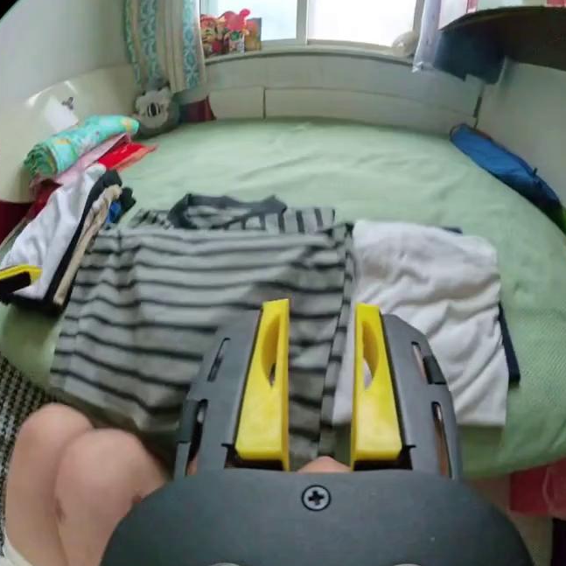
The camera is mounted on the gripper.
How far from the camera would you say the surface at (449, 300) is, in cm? 29.2 centimeters
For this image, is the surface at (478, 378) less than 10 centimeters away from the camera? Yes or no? No
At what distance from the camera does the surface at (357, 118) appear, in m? 1.338 meters
